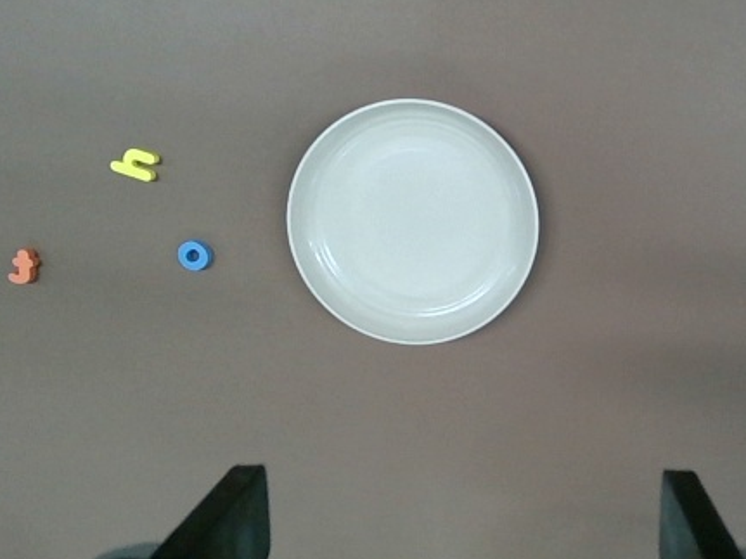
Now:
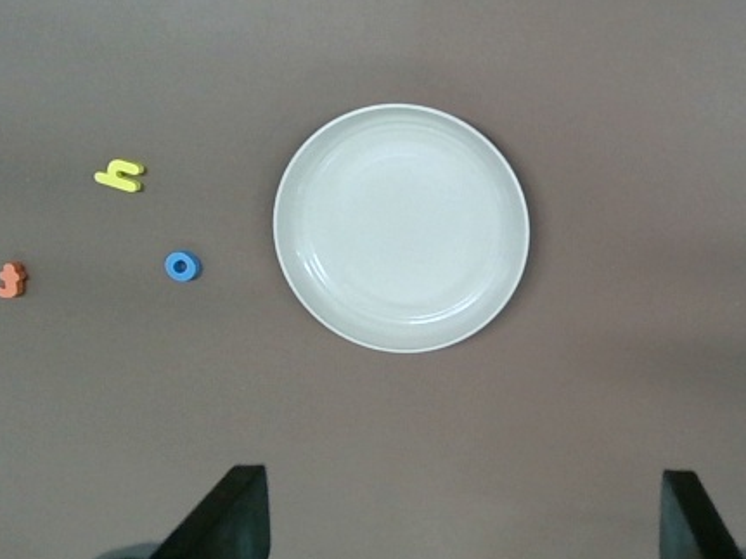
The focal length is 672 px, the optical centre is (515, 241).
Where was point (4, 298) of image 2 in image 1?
[17, 284]
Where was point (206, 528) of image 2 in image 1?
on the gripper
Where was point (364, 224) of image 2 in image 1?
[375, 217]
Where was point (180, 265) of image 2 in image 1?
[193, 254]
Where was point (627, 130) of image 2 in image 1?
[636, 130]
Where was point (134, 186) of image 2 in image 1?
[149, 175]
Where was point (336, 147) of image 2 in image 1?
[350, 141]
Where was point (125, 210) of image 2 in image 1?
[140, 199]
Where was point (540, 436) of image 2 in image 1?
[544, 431]
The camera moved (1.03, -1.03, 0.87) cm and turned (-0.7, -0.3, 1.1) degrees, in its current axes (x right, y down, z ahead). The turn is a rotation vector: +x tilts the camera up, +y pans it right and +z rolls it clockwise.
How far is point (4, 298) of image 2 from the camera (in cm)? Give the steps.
Same point in image 1: (17, 284)
Lens distortion: small
Without the rotation = (17, 284) rotated by (0.7, 0.3, -1.1) degrees = (24, 285)
Parallax in x = 24 - 4 = 20 px
Pixels from centre = 24 - 515 = -491 px
Depth = (focal length × move right - pixels from centre × move ahead) / parallax = (672 × 1.03 - (-491) × 0.87) / 20 = (692.16 - (-427.17)) / 20 = 1119.33 / 20 = 56.0 cm
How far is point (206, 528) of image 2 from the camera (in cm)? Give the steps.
Same point in image 1: it moves with the camera, so can't triangulate
Depth by eye ≈ 12.1 cm
